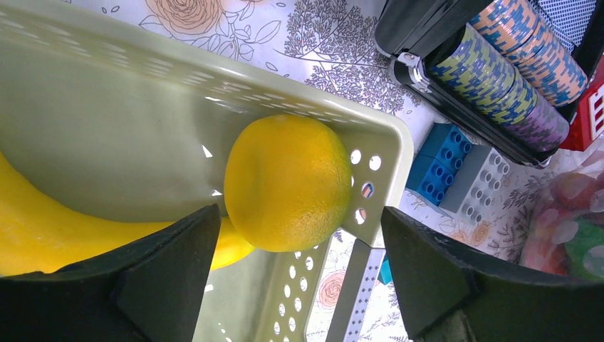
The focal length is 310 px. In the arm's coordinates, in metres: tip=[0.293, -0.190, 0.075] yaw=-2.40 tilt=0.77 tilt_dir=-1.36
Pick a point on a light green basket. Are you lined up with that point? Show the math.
Light green basket: at (129, 107)
Going straight down, the gripper lands at: (299, 212)
Error right in the picture ≈ -0.070 m
Error up in the picture ≈ 0.049 m
Picture right, in the arm's axes = (cos(yaw), sin(yaw)) = (cos(-2.40), sin(-2.40)) = (-0.737, -0.675)
Picture up, in the arm's axes = (-sin(yaw), cos(yaw)) = (0.675, -0.737)
Move = error right × picture right + error up × picture up = -0.070 × (-0.737, -0.675) + 0.049 × (0.675, -0.737) = (0.085, 0.011) m
Goal = tip + move = (0.293, -0.190) + (0.085, 0.011) = (0.378, -0.179) m
Length of the move = √(0.085² + 0.011²) = 0.086 m
Lined up (within 0.02 m)? 0.086 ≥ 0.02, so no
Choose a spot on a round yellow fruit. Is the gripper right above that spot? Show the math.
Round yellow fruit: at (288, 174)
Going straight down, the gripper lands at: (299, 212)
Error right in the picture ≈ -0.005 m
Error up in the picture ≈ 0.020 m
Picture right, in the arm's axes = (cos(yaw), sin(yaw)) = (cos(-2.40), sin(-2.40)) = (-0.737, -0.675)
Picture up, in the arm's axes = (-sin(yaw), cos(yaw)) = (0.675, -0.737)
Move = error right × picture right + error up × picture up = -0.005 × (-0.737, -0.675) + 0.020 × (0.675, -0.737) = (0.017, -0.011) m
Goal = tip + move = (0.293, -0.190) + (0.017, -0.011) = (0.310, -0.201) m
Length of the move = √(0.017² + (-0.011)²) = 0.02025 m
Lined up (within 0.02 m)? 0.02025 ≥ 0.02, so no
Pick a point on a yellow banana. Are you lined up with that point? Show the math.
Yellow banana: at (53, 236)
Going straight down, the gripper lands at: (299, 212)
Error right in the picture ≈ -0.102 m
Error up in the picture ≈ -0.004 m
Picture right, in the arm's axes = (cos(yaw), sin(yaw)) = (cos(-2.40), sin(-2.40)) = (-0.737, -0.675)
Picture up, in the arm's axes = (-sin(yaw), cos(yaw)) = (0.675, -0.737)
Move = error right × picture right + error up × picture up = -0.102 × (-0.737, -0.675) + (-0.004) × (0.675, -0.737) = (0.072, 0.072) m
Goal = tip + move = (0.293, -0.190) + (0.072, 0.072) = (0.365, -0.118) m
Length of the move = √(0.072² + 0.072²) = 0.102 m
Lined up (within 0.02 m)? 0.102 ≥ 0.02, so no
